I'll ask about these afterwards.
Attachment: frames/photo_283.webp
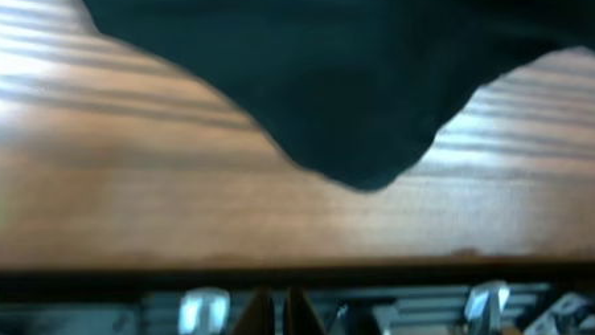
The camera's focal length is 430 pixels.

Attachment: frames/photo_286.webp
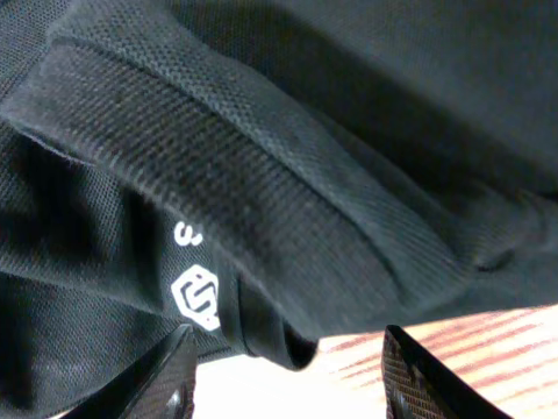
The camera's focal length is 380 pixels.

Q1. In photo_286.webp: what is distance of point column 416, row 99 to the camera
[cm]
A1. Maybe 10.1 centimeters.

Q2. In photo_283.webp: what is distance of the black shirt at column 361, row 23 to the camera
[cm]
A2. Somewhere near 16.9 centimeters.

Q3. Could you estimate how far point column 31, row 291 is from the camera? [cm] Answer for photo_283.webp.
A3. 24.6 centimeters, roughly.

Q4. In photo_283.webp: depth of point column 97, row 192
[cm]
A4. 21.2 centimeters from the camera.

